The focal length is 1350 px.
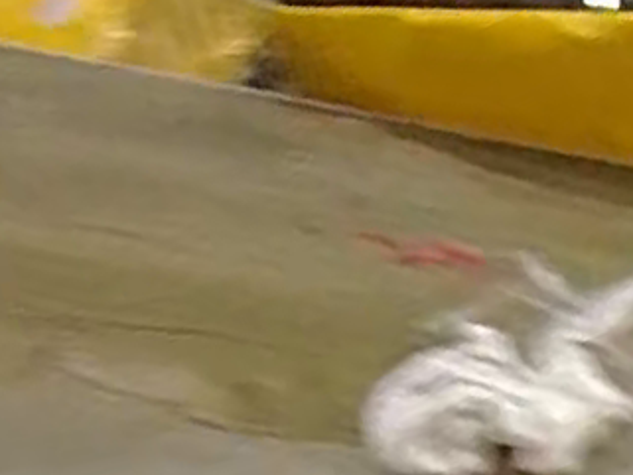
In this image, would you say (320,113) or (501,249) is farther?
(320,113)

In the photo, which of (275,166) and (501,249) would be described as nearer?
(501,249)

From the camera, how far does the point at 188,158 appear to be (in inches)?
30.61

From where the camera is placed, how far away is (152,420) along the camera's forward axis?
0.60m

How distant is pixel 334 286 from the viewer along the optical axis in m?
0.67

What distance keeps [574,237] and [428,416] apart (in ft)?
0.50

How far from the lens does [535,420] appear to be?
1.851 ft

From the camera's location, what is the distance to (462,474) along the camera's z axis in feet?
1.81

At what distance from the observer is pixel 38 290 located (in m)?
0.67

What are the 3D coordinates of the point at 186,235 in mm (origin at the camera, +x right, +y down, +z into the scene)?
(-68, -1, 709)

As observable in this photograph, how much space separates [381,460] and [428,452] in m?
0.02

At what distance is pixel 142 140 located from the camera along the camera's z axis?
79.5 cm

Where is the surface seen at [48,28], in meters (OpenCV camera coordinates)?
(-0.229, -0.179, 1.160)

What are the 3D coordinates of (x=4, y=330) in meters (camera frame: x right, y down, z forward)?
(-0.150, 0.045, 0.652)

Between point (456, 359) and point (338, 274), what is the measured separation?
0.326 feet

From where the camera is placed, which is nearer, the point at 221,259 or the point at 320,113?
the point at 221,259

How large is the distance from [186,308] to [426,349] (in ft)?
0.42

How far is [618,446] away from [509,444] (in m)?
0.05

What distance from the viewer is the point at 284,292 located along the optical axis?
0.67 m

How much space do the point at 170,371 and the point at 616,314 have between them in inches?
8.20

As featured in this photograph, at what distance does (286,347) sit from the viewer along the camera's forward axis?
0.63 meters
